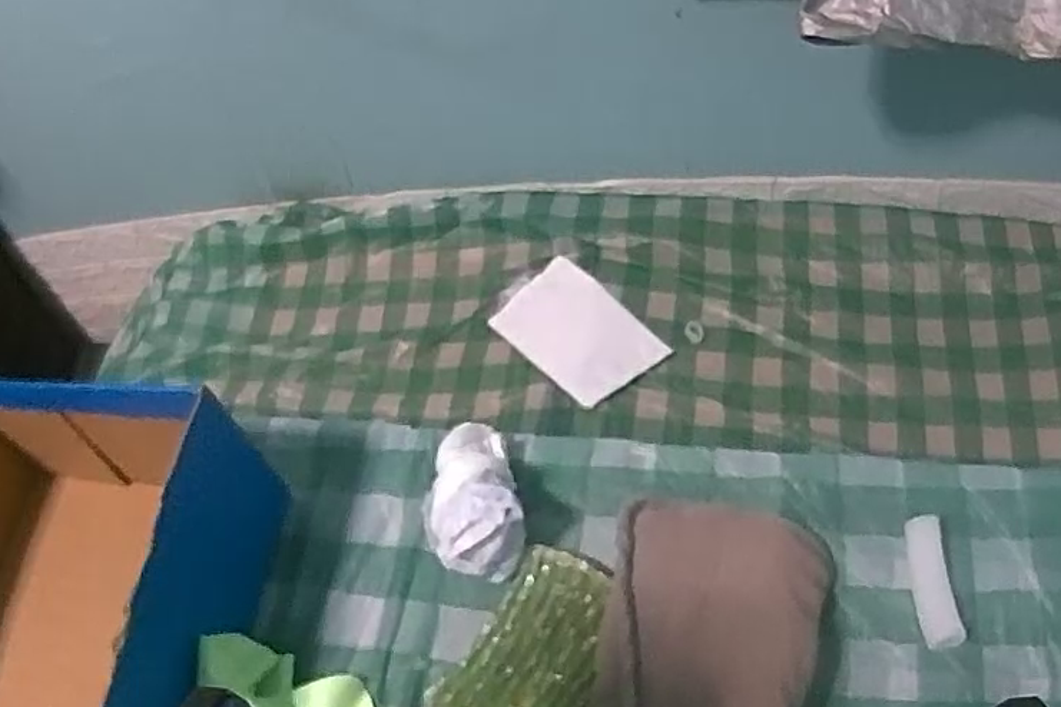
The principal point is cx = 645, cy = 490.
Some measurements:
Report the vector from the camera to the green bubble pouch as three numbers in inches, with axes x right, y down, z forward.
(-1.6, 4.0, 16.4)
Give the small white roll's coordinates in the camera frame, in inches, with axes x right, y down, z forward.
(6.3, 2.4, 16.6)
